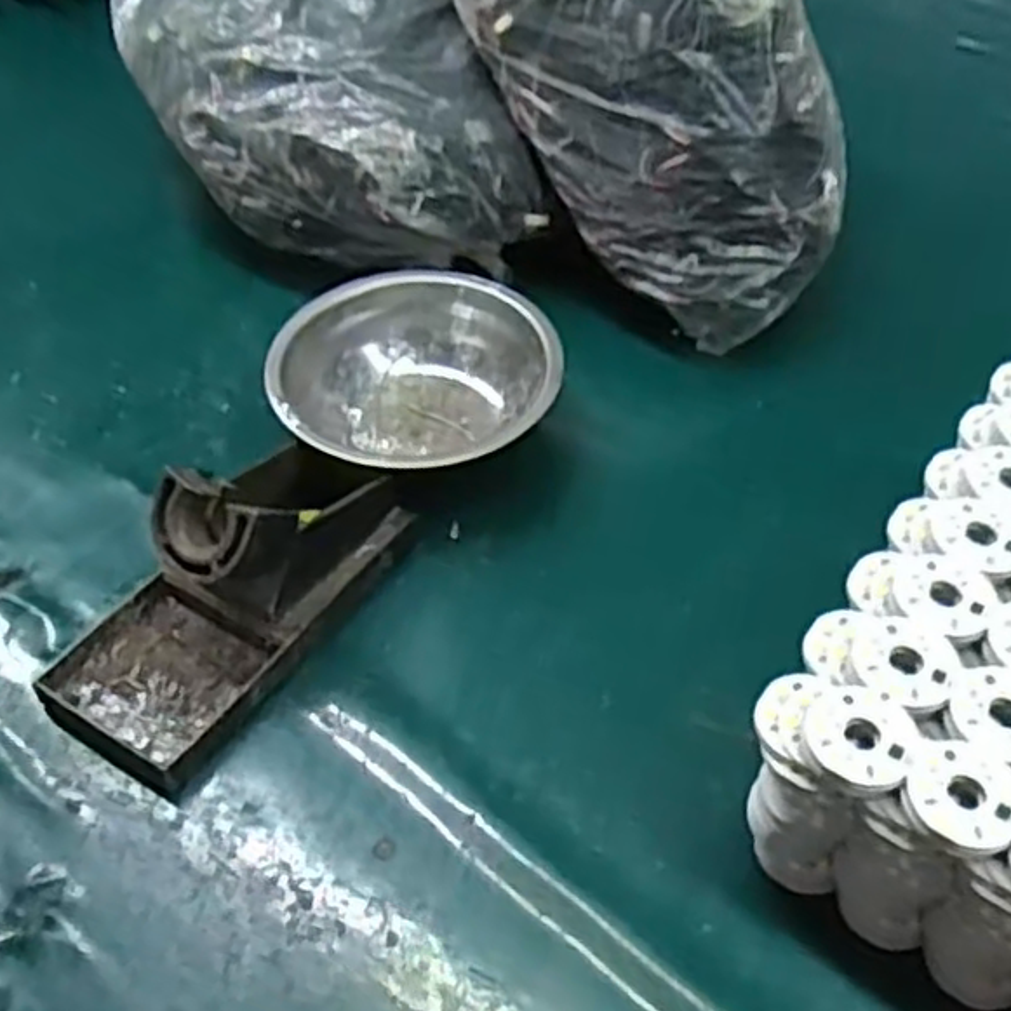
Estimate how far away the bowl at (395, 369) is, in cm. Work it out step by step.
Edge pixels: (262, 373), (564, 373)
Actual size ≈ 14.2 cm
Size in pixels = 564 − 262 = 302 px
Focal length ≈ 1040 px
Depth = focal length × actual size / size in pixels = 1040 × 14.2 / 302 = 48.9 cm
